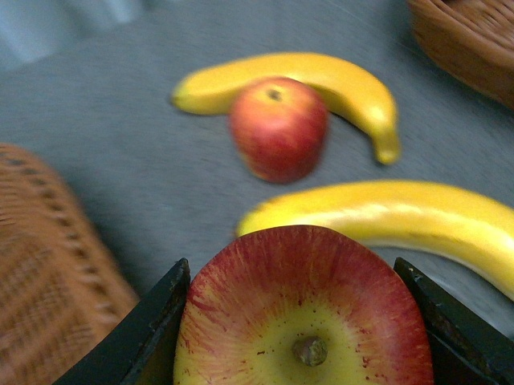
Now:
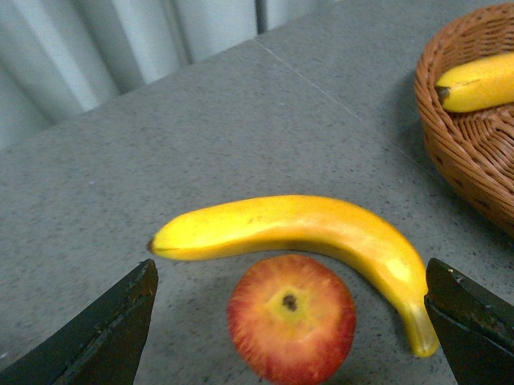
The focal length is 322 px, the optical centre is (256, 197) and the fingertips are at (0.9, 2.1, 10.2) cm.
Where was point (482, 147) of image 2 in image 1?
[475, 17]
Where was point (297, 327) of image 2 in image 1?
[278, 108]
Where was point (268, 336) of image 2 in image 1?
[257, 114]
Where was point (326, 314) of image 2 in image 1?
[302, 101]
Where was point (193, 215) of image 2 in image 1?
[206, 70]
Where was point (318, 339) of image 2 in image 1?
[294, 115]
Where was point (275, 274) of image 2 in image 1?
[265, 81]
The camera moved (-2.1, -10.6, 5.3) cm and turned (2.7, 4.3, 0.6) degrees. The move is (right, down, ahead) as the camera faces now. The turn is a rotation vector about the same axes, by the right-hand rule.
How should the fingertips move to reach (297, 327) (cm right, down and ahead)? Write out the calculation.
Same point in image 1: (278, 108)
Lens distortion: small
Without the rotation = (278, 108) rotated by (-2.7, -4.3, -0.6) degrees = (253, 124)
Disparity in y = 124 - 327 = -203 px
Pixels from centre = 124 - 197 = -73 px
Depth = (focal length × move down - pixels from centre × move ahead) / disparity = (322 × (-10.6) - (-73) × 5.3) / (-203) = (-3413.2 - (-386.9)) / (-203) = -3026.3 / (-203) = 14.9 cm
Right of the camera = (x - centre x) × depth / focal length = (297 - 256) × 14.9 / 322 = 1.9 cm
Down from the camera = (y - centre y) × depth / focal length = (327 - 197) × 14.9 / 322 = 6.0 cm
Offset = (right, down, depth) - fingertips = (1.9, 6.0, 14.9) - (0.9, 2.1, 10.2) = (1.0, 3.9, 4.7) cm
Between the fingers? no
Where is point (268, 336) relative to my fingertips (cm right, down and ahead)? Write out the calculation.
Same point in image 1: (257, 114)
Lens distortion: small
Without the rotation = (257, 114) rotated by (-2.7, -4.3, -0.6) degrees = (232, 130)
Disparity in y = 130 - 336 = -206 px
Pixels from centre = 130 - 197 = -67 px
Depth = (focal length × move down - pixels from centre × move ahead) / disparity = (322 × (-10.6) - (-67) × 5.3) / (-206) = (-3413.2 - (-355.1)) / (-206) = -3058.1 / (-206) = 14.8 cm
Right of the camera = (x - centre x) × depth / focal length = (268 - 256) × 14.8 / 322 = 0.6 cm
Down from the camera = (y - centre y) × depth / focal length = (336 - 197) × 14.8 / 322 = 6.4 cm
Offset = (right, down, depth) - fingertips = (0.6, 6.4, 14.8) - (0.9, 2.1, 10.2) = (-0.3, 4.3, 4.6) cm
Between the fingers? no
